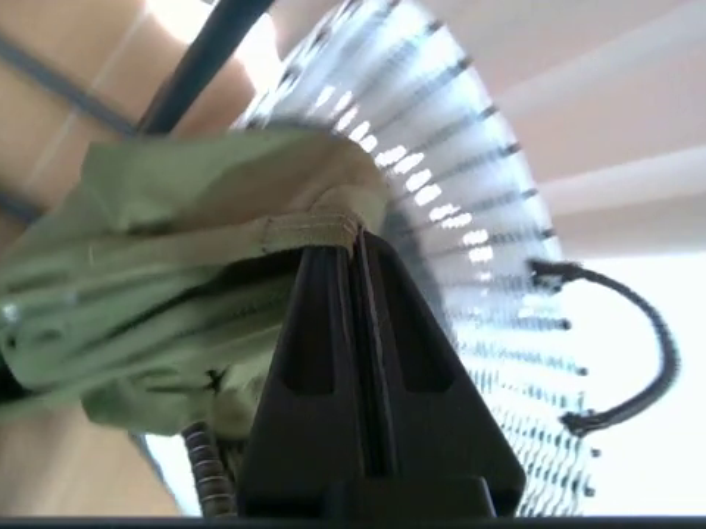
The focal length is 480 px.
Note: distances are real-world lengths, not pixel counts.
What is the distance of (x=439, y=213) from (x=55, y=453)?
0.532 m

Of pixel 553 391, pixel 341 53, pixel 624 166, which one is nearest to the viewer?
pixel 341 53

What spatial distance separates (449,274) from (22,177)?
0.506 meters

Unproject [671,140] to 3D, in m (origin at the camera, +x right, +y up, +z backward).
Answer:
(0.370, 0.144, -0.573)

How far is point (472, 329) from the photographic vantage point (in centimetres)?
48.1

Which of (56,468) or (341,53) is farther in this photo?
(56,468)

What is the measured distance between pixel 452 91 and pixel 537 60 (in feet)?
0.798

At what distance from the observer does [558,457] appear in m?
0.416

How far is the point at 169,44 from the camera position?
64.2 cm

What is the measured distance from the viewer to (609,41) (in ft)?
1.592

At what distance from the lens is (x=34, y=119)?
0.541m

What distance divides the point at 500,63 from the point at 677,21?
166 millimetres

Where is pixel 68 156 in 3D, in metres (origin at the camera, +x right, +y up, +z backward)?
(-0.354, 0.135, -0.561)

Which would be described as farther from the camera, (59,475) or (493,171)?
(59,475)

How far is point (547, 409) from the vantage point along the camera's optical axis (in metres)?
0.431

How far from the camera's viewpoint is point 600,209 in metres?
0.747

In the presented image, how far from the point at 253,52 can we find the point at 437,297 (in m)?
0.461

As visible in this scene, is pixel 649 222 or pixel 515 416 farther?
pixel 649 222

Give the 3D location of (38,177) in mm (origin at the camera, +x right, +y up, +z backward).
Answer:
(-380, 106, -542)

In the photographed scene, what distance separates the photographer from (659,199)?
675 mm

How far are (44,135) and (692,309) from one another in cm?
91.6

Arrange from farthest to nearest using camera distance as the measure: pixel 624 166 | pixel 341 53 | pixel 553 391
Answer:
pixel 624 166 → pixel 553 391 → pixel 341 53

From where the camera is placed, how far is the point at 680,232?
71.6 cm
